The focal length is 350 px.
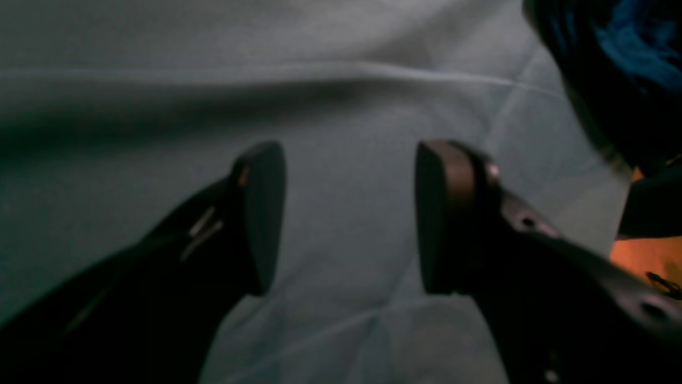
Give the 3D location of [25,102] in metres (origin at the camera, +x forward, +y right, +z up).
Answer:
(0.147, -0.124, 0.035)

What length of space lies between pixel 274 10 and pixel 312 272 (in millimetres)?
144

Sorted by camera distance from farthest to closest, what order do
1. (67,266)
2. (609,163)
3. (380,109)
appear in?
1. (609,163)
2. (380,109)
3. (67,266)

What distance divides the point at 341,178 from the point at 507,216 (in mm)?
128

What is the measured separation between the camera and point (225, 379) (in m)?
0.16

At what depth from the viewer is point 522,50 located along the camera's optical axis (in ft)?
0.96

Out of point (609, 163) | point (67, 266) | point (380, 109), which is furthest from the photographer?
point (609, 163)

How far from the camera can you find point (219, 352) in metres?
0.16

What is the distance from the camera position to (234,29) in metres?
0.19

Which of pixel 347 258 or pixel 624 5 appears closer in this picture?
pixel 347 258

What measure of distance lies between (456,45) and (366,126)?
10.7 cm

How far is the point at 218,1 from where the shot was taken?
0.616ft

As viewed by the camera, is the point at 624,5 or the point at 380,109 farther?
the point at 624,5

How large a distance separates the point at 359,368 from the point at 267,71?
0.531ft

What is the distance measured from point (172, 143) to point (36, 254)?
6.6 cm

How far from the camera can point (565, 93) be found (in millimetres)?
308

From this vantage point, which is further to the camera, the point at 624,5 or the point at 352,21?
the point at 624,5

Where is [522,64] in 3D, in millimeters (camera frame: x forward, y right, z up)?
(288, 151, 106)

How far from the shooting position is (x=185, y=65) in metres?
0.17

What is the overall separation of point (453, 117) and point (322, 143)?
10.3cm

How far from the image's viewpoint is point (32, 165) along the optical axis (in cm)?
14.4

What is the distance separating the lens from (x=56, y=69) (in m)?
0.15

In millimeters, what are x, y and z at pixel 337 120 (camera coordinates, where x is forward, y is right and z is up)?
(204, -2, 41)
